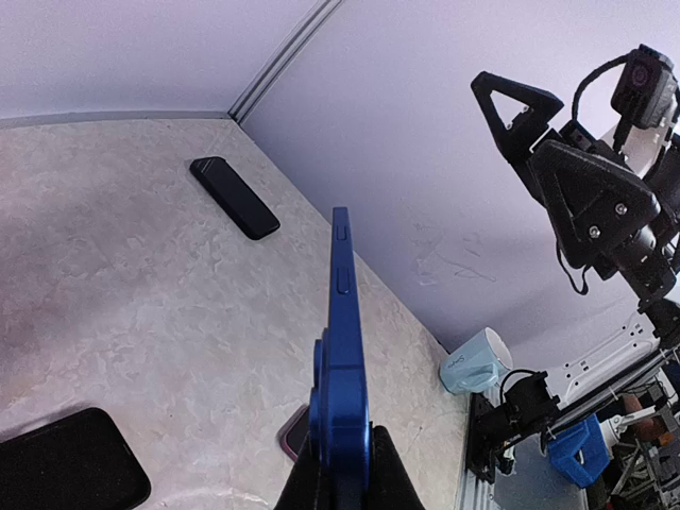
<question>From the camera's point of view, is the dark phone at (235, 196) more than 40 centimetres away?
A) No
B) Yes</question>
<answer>B)</answer>
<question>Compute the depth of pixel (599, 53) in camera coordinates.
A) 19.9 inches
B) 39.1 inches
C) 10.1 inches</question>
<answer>A)</answer>
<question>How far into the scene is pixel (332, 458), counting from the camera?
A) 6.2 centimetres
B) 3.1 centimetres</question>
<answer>A)</answer>
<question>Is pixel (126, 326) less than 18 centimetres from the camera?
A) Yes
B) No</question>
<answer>B)</answer>
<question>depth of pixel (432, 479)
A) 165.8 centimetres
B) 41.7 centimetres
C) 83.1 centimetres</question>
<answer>B)</answer>
